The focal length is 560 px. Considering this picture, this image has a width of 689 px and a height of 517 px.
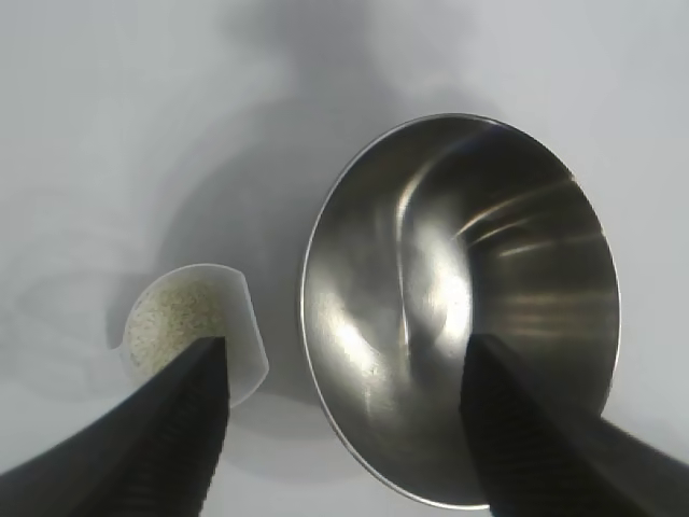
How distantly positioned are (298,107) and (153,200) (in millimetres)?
119

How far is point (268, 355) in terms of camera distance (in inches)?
14.40

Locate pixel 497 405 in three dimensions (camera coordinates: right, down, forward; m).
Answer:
(0.026, 0.029, 0.100)

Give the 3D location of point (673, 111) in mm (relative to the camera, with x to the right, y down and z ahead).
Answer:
(305, -126, 532)

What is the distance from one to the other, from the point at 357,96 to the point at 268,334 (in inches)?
7.25

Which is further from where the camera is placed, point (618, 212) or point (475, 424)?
point (618, 212)

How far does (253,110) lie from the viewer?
378 mm

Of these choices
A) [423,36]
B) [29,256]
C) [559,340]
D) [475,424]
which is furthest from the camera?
[423,36]

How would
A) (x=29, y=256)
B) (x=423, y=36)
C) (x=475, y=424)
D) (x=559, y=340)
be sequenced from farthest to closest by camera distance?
(x=423, y=36), (x=559, y=340), (x=29, y=256), (x=475, y=424)

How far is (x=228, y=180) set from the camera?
366 mm

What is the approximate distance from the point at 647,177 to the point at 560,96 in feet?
0.372

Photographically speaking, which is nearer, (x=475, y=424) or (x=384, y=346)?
(x=475, y=424)

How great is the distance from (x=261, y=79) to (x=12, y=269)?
7.61 inches

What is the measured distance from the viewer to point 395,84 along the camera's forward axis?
42.5 cm

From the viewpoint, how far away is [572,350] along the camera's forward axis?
1.192 feet

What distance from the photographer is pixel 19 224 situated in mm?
316

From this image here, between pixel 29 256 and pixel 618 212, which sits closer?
pixel 29 256

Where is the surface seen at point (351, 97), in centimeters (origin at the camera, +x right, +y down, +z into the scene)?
(0.0, -10.7, 40.9)

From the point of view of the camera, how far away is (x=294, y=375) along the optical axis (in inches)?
14.57

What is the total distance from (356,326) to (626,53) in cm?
36.9

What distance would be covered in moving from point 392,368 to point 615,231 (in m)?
0.240

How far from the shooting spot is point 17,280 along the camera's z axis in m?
0.313

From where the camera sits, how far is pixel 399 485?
273 mm
